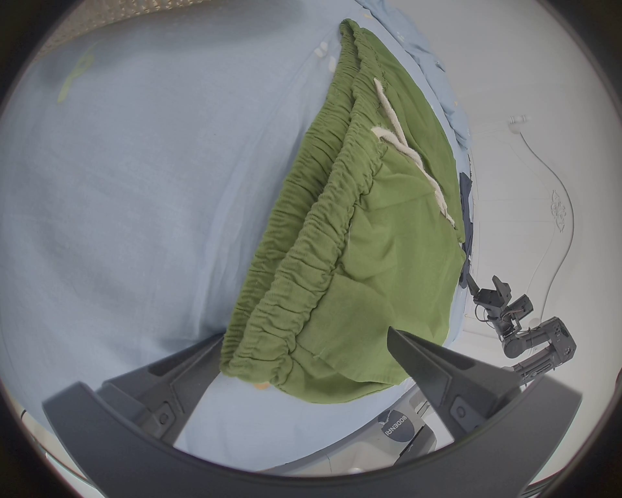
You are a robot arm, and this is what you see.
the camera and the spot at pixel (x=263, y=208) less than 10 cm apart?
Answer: Yes.
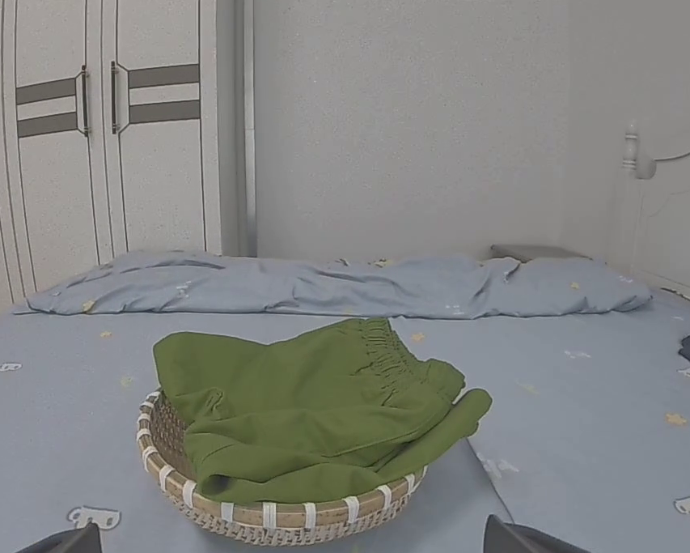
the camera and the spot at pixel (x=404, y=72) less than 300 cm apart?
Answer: Yes.
